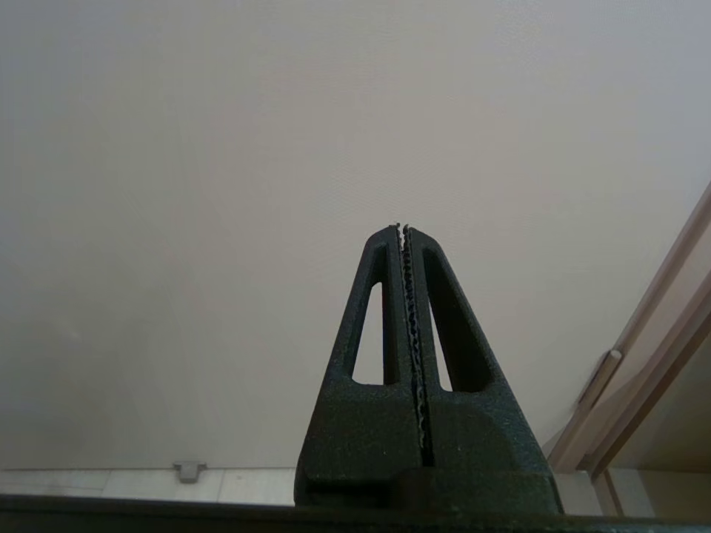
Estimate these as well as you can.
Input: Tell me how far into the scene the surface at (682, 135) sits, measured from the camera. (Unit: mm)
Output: 415mm
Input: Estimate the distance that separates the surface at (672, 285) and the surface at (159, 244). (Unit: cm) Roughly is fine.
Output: 55cm
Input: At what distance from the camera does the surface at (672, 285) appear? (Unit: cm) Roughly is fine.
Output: 51cm
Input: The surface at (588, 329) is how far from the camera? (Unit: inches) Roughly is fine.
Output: 23in
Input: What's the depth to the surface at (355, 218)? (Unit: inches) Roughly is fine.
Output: 19in
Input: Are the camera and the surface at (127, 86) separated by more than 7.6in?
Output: yes
